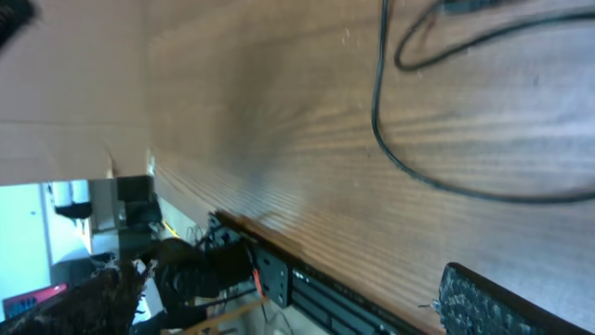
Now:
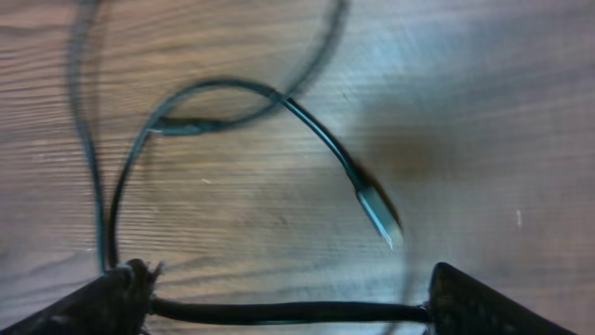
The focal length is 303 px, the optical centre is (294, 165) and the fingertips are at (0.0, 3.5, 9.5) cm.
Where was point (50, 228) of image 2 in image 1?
[337, 91]
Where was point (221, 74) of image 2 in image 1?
out of view
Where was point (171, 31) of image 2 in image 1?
out of view
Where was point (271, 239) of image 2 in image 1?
[517, 97]
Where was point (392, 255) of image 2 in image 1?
out of view
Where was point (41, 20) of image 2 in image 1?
out of view
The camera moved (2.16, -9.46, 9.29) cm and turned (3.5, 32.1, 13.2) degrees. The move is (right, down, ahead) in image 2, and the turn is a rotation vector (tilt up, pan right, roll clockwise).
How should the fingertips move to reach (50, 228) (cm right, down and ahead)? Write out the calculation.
In image 1: (337, 91)
Lens distortion: small
Corrected for the turn = (337, 91) rotated by (-3.5, -32.1, -13.2) degrees = (143, 117)
Shift in y = 117 − 228 = -111 px
Pixels from centre = 117 − 165 = -48 px
Depth = (focal length × move down − pixels from centre × move ahead) ÷ shift = (303 × (-9.46) − (-48) × 9.29) ÷ (-111) = (-2866.38 − (-445.92)) ÷ (-111) = -2420.46 ÷ (-111) = 21.8 cm
Right of the camera ≈ -17.8 cm
Down from the camera ≈ 4.6 cm
From the fingertips = (right, down, depth) − fingertips = (-17.8, 4.6, 21.8) − (0.0, 3.5, 9.5) = (-17.8, 1.1, 12.3) cm
Would the fingertips close on that exact spot? no
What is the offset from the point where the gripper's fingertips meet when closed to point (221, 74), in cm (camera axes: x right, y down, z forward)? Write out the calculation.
In image 1: out of view, so can't triangulate
Depth ≈ 16.2 cm
Right of the camera = (x − centre x) × depth ÷ focal length = (221 − 294) × 16.2 ÷ 303 = -3.9 cm
Down from the camera = (y − centre y) × depth ÷ focal length = (74 − 165) × 16.2 ÷ 303 = -4.9 cm
From the fingertips = (right, down, depth) − fingertips = (-3.9, -4.9, 16.2) − (0.0, 3.5, 9.5) = (-3.9, -8.4, 6.7) cm
Would the fingertips close on that exact spot? no
